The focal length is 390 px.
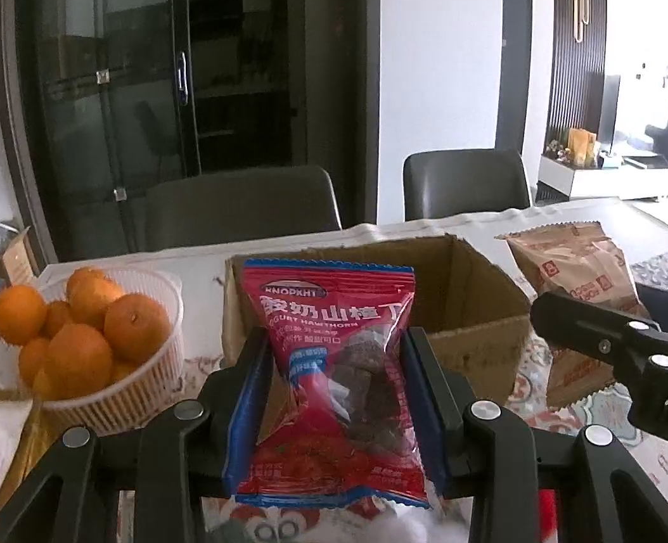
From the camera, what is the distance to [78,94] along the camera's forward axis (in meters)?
1.200

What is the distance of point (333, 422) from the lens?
9.1 cm

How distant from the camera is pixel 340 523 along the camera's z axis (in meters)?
0.277

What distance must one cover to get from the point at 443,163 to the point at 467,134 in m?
0.894

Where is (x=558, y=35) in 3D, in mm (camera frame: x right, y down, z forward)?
(1669, -1705, 2130)

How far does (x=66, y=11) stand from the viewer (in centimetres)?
99.7

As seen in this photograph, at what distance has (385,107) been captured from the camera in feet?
4.732

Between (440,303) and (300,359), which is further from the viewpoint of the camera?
(440,303)

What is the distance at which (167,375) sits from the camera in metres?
0.377

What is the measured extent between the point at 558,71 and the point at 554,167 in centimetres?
75.8

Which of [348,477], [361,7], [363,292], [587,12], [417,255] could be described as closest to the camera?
[348,477]

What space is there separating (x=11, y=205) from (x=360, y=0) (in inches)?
66.82

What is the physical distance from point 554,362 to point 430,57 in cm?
155.6

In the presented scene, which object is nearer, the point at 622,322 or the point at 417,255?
the point at 622,322

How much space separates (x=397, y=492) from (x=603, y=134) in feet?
11.745

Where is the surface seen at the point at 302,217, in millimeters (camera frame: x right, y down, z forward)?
(-59, -102, 727)

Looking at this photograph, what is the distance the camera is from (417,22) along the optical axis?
1.282 m

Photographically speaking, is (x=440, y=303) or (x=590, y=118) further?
(x=590, y=118)

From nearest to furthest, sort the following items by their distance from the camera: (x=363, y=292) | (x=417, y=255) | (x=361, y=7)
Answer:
(x=363, y=292)
(x=417, y=255)
(x=361, y=7)

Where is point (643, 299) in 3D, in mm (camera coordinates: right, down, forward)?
(139, 16, 135)

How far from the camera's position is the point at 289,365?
0.098 meters

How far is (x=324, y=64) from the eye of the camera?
1515 millimetres

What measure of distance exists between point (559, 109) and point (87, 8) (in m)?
3.094
